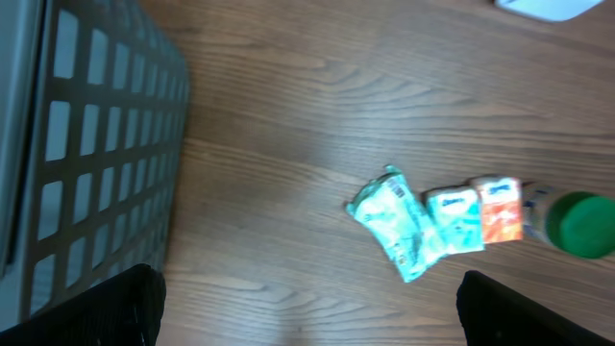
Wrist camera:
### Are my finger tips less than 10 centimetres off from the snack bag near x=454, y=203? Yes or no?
no

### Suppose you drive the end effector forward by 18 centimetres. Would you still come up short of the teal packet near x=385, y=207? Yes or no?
yes

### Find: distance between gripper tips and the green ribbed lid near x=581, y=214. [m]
around 0.343 metres

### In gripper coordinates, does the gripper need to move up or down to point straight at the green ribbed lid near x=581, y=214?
down

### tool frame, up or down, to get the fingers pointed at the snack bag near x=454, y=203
down

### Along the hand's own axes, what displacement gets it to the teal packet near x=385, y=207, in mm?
right: 90 millimetres, down: 122 millimetres, forward: 238 millimetres

